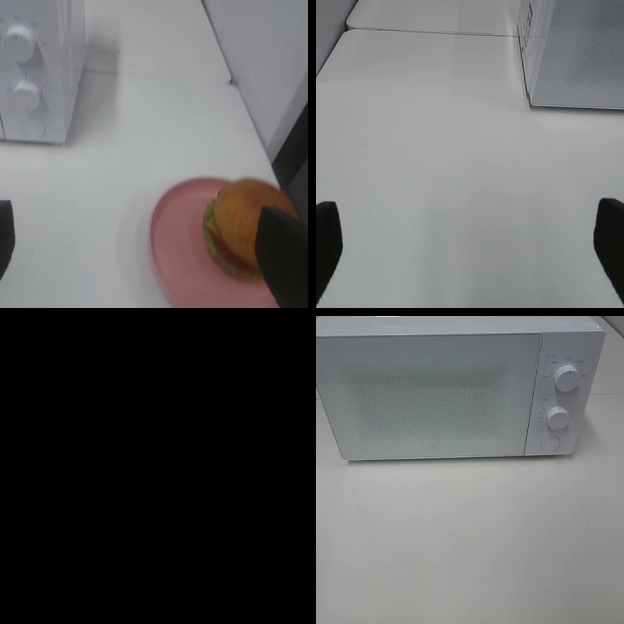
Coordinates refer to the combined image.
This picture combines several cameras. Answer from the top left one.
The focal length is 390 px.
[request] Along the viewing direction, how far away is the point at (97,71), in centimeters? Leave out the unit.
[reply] 58.6
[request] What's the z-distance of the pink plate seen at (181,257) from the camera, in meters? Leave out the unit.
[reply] 0.357
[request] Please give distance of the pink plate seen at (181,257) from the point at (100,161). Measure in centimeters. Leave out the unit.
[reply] 15.2
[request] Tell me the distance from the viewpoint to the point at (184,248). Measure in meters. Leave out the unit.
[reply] 0.364
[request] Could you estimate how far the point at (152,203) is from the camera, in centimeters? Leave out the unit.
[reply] 41.2
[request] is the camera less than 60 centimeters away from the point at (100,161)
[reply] Yes.
